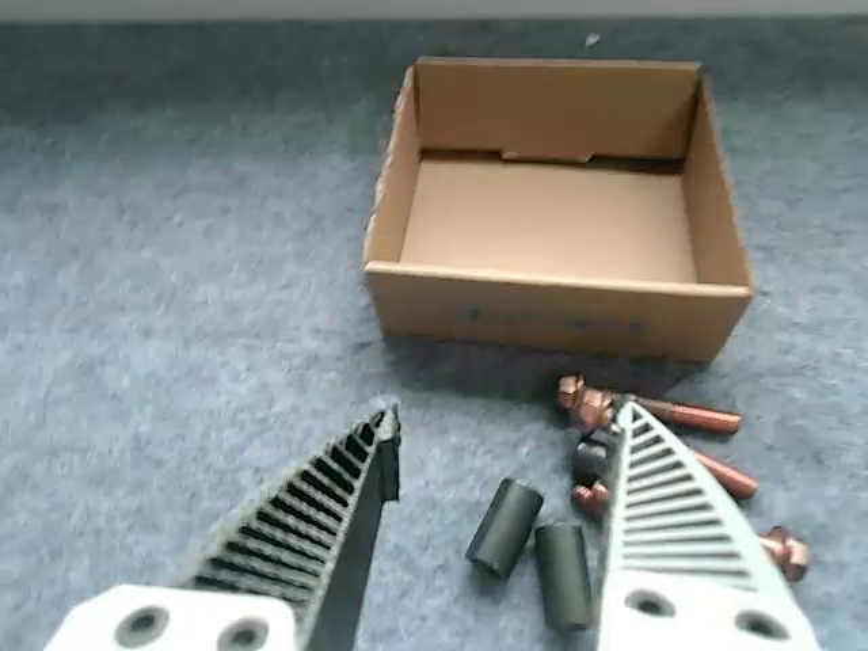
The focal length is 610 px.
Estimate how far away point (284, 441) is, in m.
0.263
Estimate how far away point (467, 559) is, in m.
0.231
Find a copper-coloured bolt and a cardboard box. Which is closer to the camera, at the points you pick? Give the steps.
Copper-coloured bolt: at (791, 555), depth ≈ 21.0 cm
Cardboard box: at (556, 213), depth ≈ 32.9 cm
Comparison: 21.0 < 32.9
Answer: copper-coloured bolt
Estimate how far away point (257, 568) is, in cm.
8.5
